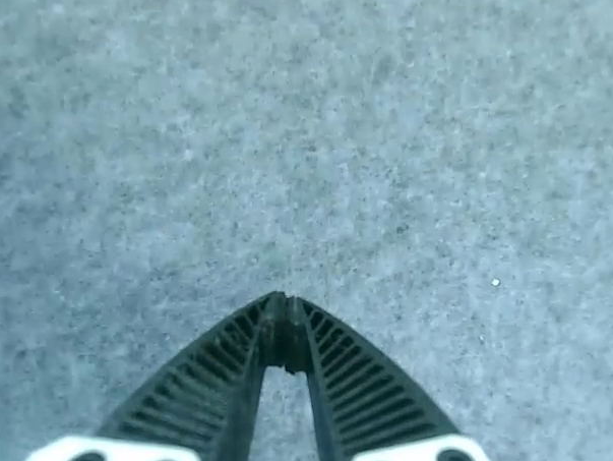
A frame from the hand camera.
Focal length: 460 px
Query: What distance is the spot at pixel [375, 294] from the camera at? A rough figure will do. Tell me briefly.
Result: 14 cm or so.
Query: Compute the depth of the spot at pixel [523, 312] in camera coordinates. A rough figure will do. Tell me briefly.
Result: 14 cm.
Query: Depth estimate for the spot at pixel [19, 9], please. A rough figure will do. Tell me briefly.
Result: Somewhere near 16 cm.
Query: Please give distance of the spot at pixel [375, 294] from the spot at pixel [443, 64]. A rough figure will do. Tell me briefly.
Result: Approximately 8 cm.
